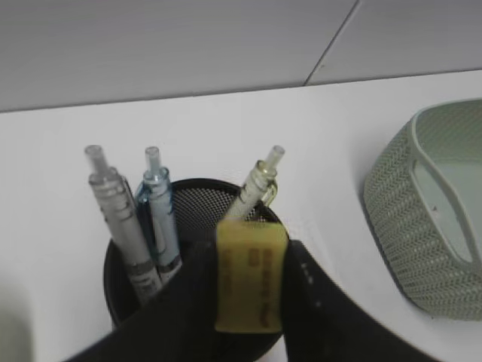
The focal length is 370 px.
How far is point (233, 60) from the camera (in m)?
0.308
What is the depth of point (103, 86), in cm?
29.0
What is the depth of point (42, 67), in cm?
25.5
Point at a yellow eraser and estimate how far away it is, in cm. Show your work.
Pixel: (250, 275)
Opposite edges: (247, 333), (252, 221)
Apparent size = √((252 - 247)² + (333 - 221)²) = 112 px
Real size ≈ 3.4 cm
Depth = focal length · real size / apparent size = 370 · 3.4 / 112 = 11.2 cm
